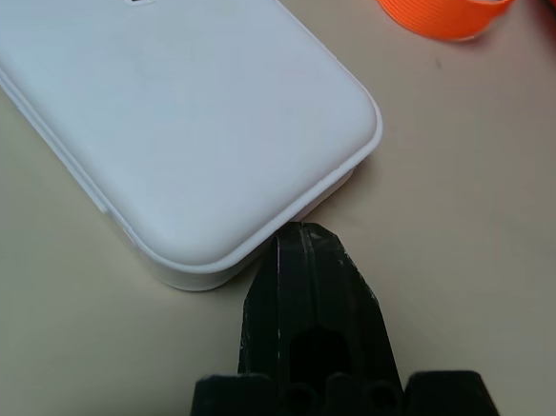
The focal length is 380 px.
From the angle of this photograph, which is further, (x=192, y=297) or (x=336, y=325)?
(x=192, y=297)

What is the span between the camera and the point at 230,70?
0.407 ft

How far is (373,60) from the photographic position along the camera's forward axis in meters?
0.213

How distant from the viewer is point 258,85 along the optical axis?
0.125m

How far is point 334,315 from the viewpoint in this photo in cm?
8.1

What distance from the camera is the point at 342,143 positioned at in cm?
12.4

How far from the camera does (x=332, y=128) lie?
0.126 meters

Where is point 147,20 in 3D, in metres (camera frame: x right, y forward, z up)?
(-0.043, 0.124, 0.062)

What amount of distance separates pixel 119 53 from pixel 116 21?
14 millimetres

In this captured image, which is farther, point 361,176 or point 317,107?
point 361,176

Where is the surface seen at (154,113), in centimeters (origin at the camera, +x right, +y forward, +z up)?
(-3.7, 11.2, 2.8)

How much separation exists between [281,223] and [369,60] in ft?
0.467

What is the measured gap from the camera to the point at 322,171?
0.391 feet

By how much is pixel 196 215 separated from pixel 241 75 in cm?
5.2

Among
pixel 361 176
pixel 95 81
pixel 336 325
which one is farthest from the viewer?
pixel 361 176

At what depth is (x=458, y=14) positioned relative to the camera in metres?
0.212

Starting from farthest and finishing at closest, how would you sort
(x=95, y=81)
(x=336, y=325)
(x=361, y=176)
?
(x=361, y=176)
(x=95, y=81)
(x=336, y=325)

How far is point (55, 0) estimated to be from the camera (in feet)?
0.398

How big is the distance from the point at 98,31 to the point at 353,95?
8.7 cm

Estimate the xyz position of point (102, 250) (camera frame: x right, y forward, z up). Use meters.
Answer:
(-0.062, 0.131, -0.015)

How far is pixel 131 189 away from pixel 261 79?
56mm

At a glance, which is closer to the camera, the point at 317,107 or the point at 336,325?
the point at 336,325

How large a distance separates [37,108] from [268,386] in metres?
0.101
